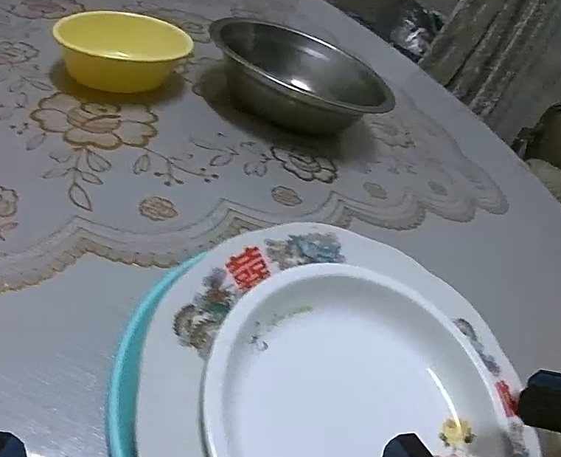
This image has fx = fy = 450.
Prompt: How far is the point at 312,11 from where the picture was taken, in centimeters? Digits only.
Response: 79.7

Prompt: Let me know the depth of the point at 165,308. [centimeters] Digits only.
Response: 16.2

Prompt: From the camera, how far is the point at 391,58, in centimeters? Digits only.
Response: 74.7

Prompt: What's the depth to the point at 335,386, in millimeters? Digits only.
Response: 197

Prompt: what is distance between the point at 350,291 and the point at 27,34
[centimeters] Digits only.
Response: 39.7

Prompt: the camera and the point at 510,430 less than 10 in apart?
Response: Yes.

